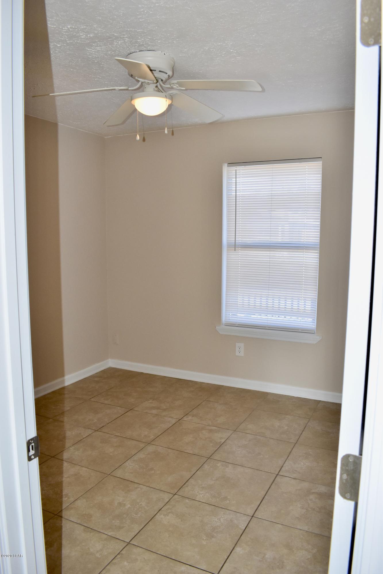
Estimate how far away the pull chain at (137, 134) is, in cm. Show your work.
Opposite edges: (137, 111), (137, 140)
Real size ≈ 17.9 cm
Apparent size = 140 - 111 = 29 px
Focal length ≈ 430 px
Distance from the camera = focal length × real size / apparent size = 430 × 17.9 / 29 = 265.4 cm
